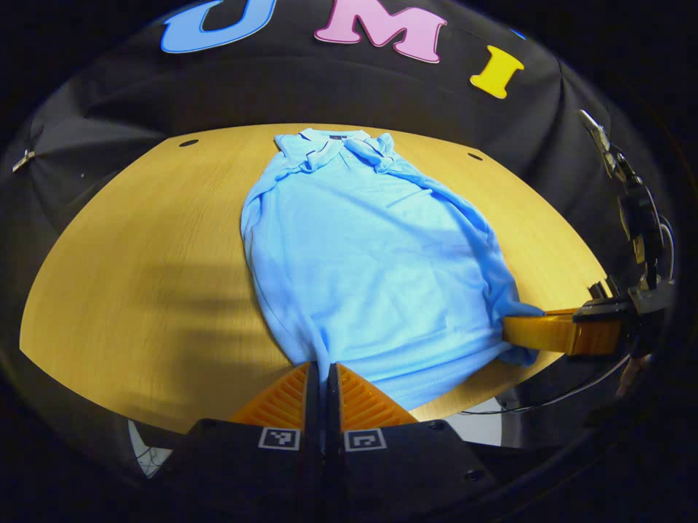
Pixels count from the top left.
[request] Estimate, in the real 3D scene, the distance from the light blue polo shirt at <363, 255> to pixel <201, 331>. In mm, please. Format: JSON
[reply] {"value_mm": 153}
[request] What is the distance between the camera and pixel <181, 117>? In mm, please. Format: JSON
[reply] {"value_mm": 384}
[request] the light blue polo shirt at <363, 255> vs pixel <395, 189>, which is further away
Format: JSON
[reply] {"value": "pixel <395, 189>"}
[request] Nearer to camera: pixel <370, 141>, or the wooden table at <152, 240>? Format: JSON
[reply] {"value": "wooden table at <152, 240>"}
